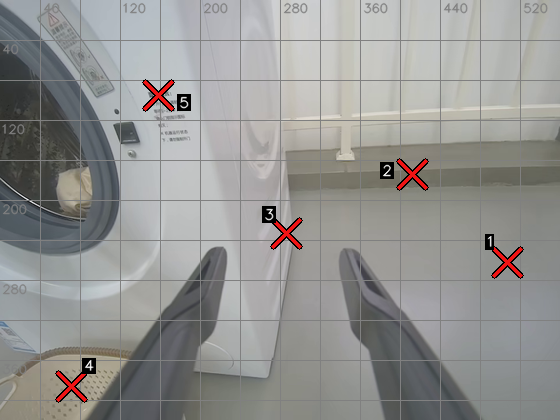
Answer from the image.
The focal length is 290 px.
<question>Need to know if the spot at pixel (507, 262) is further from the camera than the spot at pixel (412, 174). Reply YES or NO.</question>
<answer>NO</answer>
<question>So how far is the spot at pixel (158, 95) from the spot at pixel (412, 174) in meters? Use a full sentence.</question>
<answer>The spot at pixel (158, 95) and the spot at pixel (412, 174) are 1.039 meters apart.</answer>
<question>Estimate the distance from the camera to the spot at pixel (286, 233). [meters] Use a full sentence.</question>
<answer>The estimated depth of the spot at pixel (286, 233) from the camera is 0.750 meters.</answer>
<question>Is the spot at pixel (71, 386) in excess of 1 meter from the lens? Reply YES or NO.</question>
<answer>NO</answer>
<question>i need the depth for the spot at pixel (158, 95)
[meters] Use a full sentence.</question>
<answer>Looking through the camera, the spot at pixel (158, 95) is about 0.267 meters away.</answer>
